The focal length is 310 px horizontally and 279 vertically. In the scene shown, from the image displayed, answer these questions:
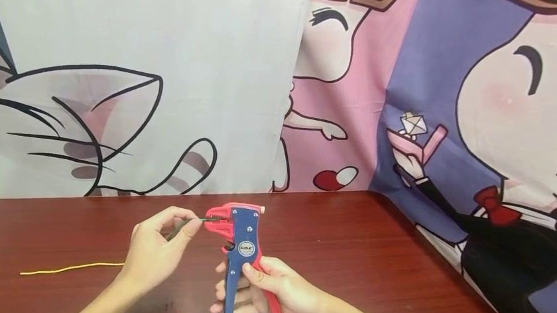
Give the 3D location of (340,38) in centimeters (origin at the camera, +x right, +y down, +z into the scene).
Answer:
(11.2, -24.5, 62.6)

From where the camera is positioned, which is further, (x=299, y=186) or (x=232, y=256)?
(x=299, y=186)

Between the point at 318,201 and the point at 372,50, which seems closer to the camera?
the point at 372,50

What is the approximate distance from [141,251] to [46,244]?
348 millimetres

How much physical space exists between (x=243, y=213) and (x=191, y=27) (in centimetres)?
36.4

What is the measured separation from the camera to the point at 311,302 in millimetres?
347

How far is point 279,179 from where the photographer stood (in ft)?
2.541

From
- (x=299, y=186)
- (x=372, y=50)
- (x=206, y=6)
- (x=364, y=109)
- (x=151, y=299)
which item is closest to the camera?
(x=151, y=299)

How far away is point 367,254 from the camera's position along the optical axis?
648 mm

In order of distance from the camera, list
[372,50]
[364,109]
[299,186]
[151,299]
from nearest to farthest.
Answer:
[151,299] → [372,50] → [364,109] → [299,186]

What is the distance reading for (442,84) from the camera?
0.625 m

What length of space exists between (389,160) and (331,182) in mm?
144

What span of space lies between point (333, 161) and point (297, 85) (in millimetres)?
236

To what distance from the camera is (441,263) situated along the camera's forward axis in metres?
0.661

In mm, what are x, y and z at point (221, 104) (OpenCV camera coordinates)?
(-114, -114, 611)

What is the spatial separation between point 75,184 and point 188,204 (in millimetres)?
257

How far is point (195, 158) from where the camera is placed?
0.672 metres

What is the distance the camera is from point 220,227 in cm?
36.9

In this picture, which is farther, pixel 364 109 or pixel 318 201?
pixel 318 201

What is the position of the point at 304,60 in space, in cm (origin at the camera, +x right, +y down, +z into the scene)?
(4.5, -20.0, 61.5)

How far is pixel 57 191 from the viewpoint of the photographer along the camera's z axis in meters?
0.614

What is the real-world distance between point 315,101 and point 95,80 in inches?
17.20

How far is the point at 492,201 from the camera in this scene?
533 millimetres
